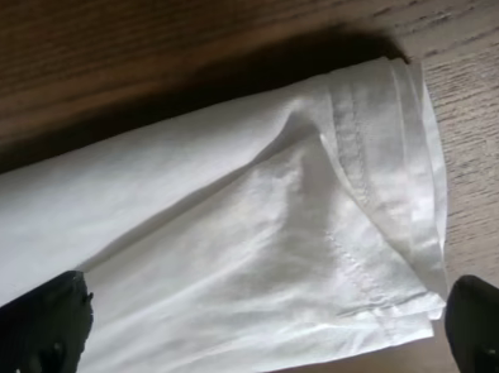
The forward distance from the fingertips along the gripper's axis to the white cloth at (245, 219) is 5 centimeters.
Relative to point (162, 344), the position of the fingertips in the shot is higher.
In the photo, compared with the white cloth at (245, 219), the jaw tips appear lower.
